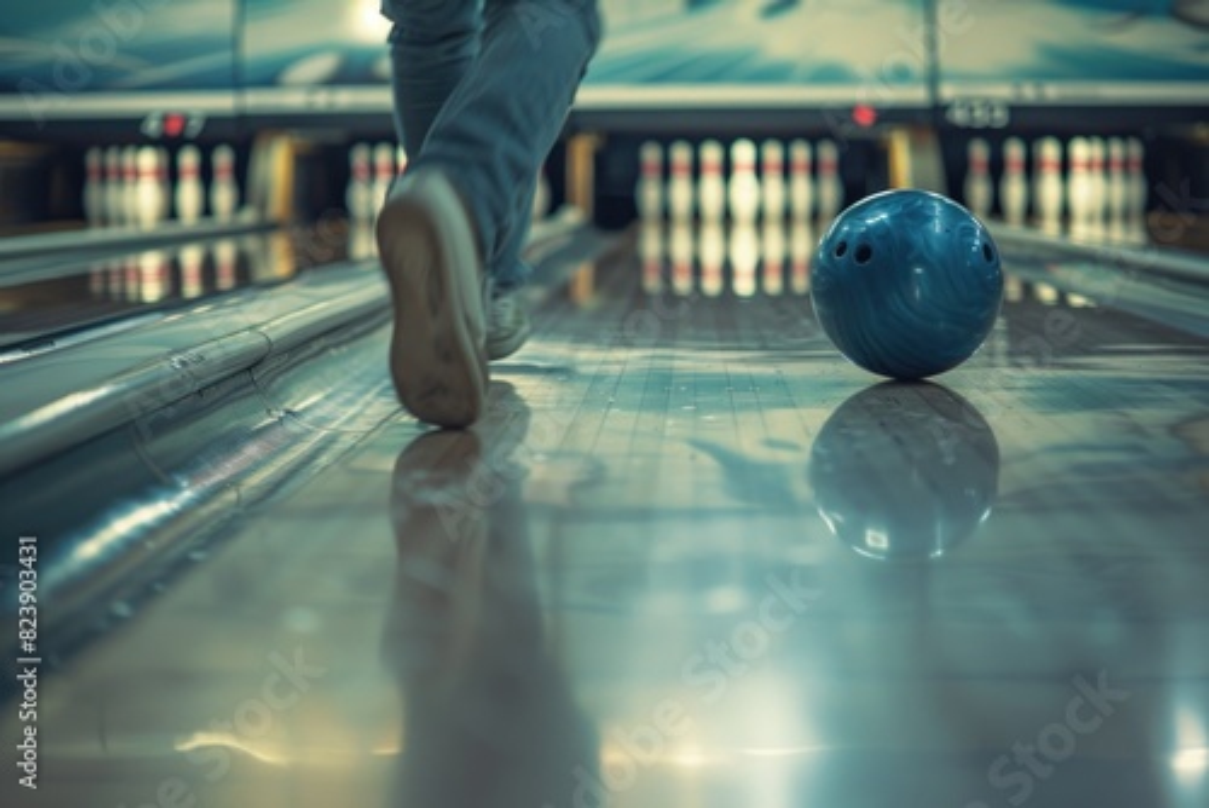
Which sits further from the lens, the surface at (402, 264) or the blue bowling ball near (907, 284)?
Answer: blue bowling ball near (907, 284)
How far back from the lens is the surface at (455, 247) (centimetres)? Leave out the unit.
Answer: 279.4
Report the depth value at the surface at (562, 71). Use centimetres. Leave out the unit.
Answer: 295.7
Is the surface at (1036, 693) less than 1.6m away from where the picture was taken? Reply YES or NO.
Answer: NO.
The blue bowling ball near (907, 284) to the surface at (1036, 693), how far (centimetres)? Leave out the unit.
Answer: 131.4
